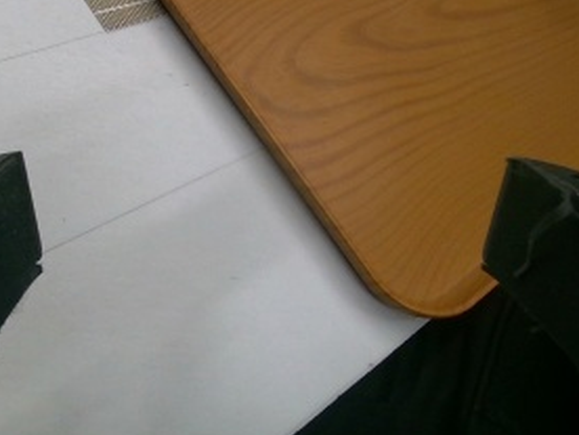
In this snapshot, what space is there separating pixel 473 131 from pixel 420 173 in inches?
2.04

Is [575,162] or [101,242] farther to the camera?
[575,162]

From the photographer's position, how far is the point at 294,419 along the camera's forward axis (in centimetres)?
17.1

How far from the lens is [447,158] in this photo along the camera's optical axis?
0.824 feet

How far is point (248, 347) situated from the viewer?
0.175m

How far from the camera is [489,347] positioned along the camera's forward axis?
215mm

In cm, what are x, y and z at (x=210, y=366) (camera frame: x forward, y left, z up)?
(16.7, 2.9, -5.5)

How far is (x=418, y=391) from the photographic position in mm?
194

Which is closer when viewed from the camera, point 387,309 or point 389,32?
point 387,309

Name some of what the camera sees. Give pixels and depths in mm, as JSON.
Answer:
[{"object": "tray", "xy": [437, 95], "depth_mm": 269}]

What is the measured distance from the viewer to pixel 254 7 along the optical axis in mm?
249

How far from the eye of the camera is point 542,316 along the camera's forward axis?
0.082 meters

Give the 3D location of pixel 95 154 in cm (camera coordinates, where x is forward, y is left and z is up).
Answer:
(18.5, 8.3, 2.7)

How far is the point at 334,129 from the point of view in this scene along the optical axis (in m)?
0.232

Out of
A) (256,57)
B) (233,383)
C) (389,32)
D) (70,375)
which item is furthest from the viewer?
(389,32)

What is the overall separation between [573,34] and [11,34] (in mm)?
362

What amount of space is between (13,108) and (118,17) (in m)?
0.075

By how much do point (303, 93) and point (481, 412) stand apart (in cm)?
16.6
